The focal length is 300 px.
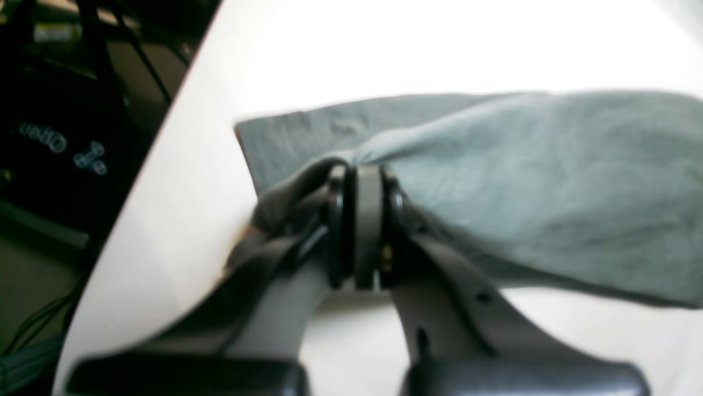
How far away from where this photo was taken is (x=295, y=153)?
0.884 ft

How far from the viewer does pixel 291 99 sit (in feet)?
0.978

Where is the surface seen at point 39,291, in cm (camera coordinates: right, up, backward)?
(-97.3, -27.7, -89.2)

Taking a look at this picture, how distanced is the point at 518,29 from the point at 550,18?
0.046 m

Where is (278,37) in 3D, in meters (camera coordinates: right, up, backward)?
(-0.081, 0.169, -0.306)

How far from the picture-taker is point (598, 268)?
0.278 metres

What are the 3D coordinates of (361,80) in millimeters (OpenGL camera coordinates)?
(4, 125, -309)

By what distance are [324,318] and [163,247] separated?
15.8cm

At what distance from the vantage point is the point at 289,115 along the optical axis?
0.285m

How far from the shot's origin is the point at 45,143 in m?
0.656

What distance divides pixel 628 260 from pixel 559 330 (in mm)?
94

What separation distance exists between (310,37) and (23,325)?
48.78 inches

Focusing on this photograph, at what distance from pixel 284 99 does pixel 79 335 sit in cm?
27.6

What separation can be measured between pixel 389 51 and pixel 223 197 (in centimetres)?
22.6

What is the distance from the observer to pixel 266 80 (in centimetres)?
29.8

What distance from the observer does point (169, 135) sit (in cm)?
28.1

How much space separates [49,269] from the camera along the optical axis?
2.960 ft

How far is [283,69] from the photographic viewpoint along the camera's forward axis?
0.990 feet
